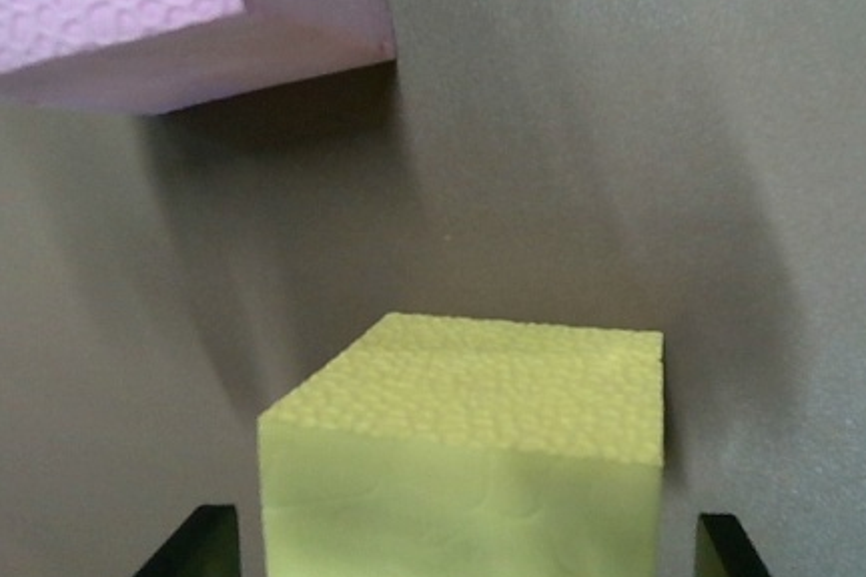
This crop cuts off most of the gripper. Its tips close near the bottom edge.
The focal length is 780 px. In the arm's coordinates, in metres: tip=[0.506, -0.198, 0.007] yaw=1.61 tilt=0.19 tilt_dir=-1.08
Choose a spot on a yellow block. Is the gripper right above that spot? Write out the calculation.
Yellow block: at (460, 475)
Going straight down, the gripper lands at: (468, 552)
Error right in the image ≈ 0.011 m
Error up in the image ≈ 0.040 m
Image right, in the arm's axes = (cos(yaw), sin(yaw)) = (cos(1.61), sin(1.61)) = (-0.039, 0.999)
Image up, in the arm's axes = (-sin(yaw), cos(yaw)) = (-0.999, -0.039)
Move = error right × image right + error up × image up = 0.011 × (-0.039, 0.999) + 0.040 × (-0.999, -0.039) = (-0.040, 0.009) m
New position = tip + move = (0.506, -0.198) + (-0.040, 0.009) = (0.466, -0.189) m
Length of the move = √((-0.040)² + 0.009²) = 0.041 m
Lined up (within 0.02 m)? 0.041 ≥ 0.02, so no
